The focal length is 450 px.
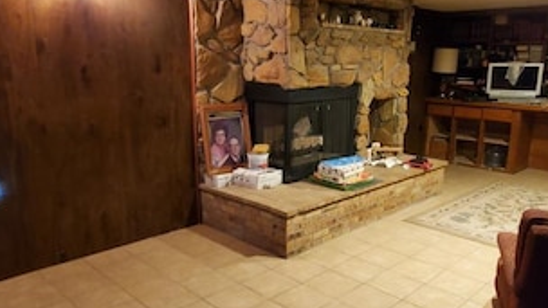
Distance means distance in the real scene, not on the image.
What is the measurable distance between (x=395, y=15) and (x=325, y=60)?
1280 mm

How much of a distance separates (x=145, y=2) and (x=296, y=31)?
1.15 meters

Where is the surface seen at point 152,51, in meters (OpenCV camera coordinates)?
(-0.90, -0.77, 3.41)

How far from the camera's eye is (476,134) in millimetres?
5902

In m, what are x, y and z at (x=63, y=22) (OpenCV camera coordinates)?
(-1.35, -0.85, 2.98)

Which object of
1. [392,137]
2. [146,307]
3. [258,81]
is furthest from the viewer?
[392,137]

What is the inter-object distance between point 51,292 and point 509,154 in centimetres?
513

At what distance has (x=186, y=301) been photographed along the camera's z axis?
270 cm

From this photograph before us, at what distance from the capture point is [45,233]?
3.12 m

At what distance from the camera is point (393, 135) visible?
5.09 metres

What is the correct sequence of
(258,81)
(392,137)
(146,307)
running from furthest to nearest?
(392,137), (258,81), (146,307)

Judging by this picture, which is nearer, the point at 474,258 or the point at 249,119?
the point at 474,258

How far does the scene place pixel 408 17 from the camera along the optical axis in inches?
185

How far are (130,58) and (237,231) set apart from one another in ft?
5.03

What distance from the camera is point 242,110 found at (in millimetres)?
3992

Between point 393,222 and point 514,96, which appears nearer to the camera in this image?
point 393,222

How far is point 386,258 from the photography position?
321cm

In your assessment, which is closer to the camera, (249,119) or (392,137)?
(249,119)

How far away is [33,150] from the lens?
300 cm

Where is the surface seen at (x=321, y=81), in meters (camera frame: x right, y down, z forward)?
(0.43, -0.63, 3.92)

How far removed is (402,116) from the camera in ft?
16.5

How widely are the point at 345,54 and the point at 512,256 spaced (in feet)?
7.97

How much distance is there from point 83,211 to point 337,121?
7.56 feet
